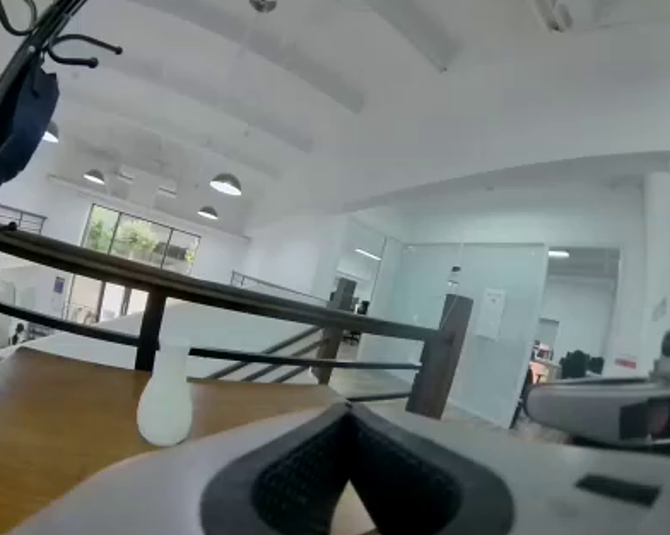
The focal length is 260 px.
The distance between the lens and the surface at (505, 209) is 328.6 centimetres.
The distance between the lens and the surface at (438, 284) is 400.1 centimetres.
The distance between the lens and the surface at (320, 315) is 102.5 centimetres.
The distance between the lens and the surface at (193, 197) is 576.9 centimetres.
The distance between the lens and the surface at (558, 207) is 266.2 centimetres.
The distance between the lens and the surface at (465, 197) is 360.9 centimetres.
